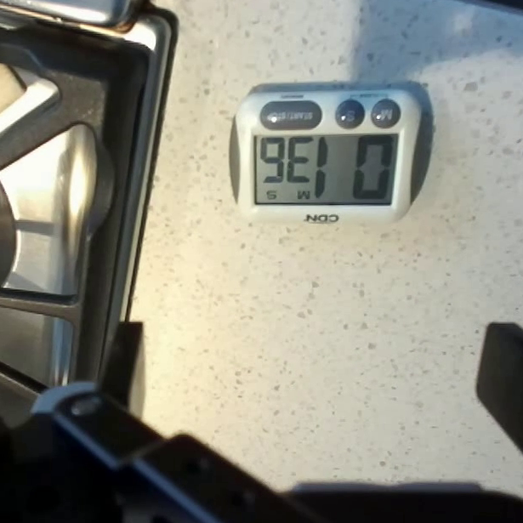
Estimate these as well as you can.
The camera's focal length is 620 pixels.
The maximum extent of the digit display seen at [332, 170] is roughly 6.0 cm.
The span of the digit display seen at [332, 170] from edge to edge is 3.1 cm.
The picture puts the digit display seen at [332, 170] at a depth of 27.6 cm.
